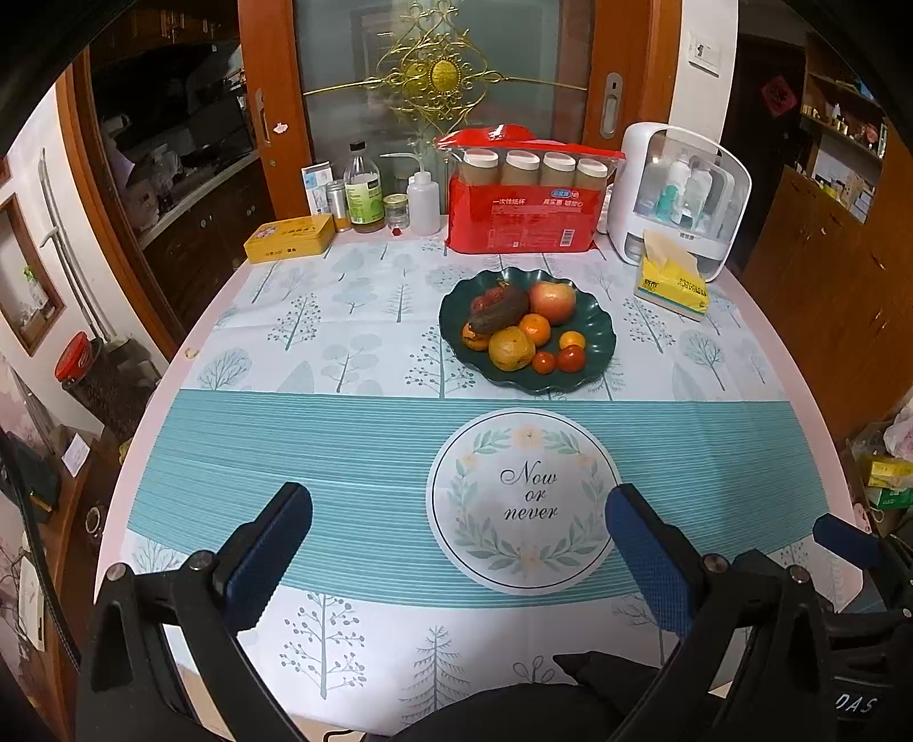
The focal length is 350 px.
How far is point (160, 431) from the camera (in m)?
0.369
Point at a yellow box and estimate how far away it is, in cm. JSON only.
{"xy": [302, 236], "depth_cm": 59.3}
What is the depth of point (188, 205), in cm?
104.5
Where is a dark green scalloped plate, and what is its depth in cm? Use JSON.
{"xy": [588, 320], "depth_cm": 47.7}
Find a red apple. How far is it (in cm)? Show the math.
Location: (549, 299)
Opposite edges: (552, 282), (552, 325)
Size in pixels = 325 − 282 = 43 px
True size ≈ 5.7 cm
Distance = focal length × true size ÷ size in pixels = 350 × 5.7 ÷ 43 = 46.4 cm
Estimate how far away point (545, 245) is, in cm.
60.1
